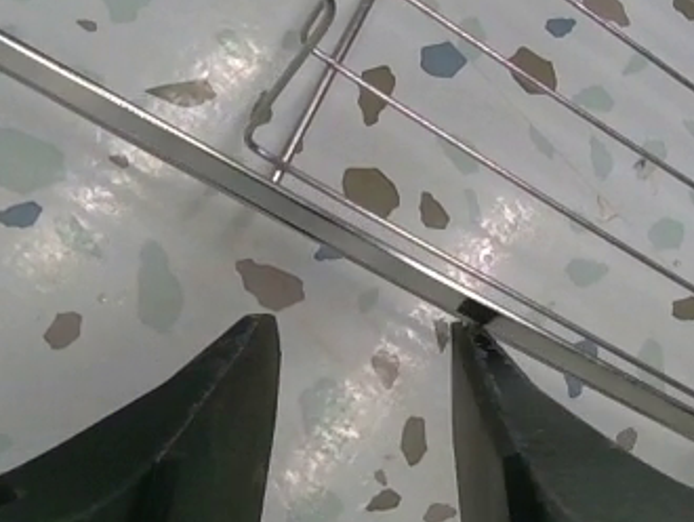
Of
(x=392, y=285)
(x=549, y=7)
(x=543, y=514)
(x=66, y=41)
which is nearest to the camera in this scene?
(x=543, y=514)

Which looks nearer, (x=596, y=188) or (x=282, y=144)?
(x=282, y=144)

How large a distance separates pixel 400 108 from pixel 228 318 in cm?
8.1

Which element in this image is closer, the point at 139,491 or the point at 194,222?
the point at 139,491

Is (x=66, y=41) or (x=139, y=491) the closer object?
(x=139, y=491)

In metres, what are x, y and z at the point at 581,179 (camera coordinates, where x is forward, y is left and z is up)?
(0.268, -0.078, 0.027)

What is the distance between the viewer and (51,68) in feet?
0.714

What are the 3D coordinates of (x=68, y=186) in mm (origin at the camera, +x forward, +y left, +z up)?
(221, 73, 20)

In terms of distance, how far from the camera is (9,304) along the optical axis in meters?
0.215

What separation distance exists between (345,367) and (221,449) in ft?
0.453

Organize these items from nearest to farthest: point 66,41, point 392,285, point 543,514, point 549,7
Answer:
point 543,514 < point 66,41 < point 392,285 < point 549,7

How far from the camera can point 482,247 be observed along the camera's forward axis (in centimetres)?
25.5

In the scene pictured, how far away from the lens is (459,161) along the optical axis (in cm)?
25.5

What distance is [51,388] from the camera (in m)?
0.217

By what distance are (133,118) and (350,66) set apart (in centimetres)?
6.6

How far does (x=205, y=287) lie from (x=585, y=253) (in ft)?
0.405

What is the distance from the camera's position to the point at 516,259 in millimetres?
259

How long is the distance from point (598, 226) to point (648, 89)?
55 mm

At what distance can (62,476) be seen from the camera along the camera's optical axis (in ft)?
0.271

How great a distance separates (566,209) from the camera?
0.265 m

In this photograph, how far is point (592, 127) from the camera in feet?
0.887

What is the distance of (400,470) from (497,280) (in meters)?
0.064

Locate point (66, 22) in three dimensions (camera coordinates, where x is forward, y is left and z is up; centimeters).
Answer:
(22.3, 7.6, 6.5)
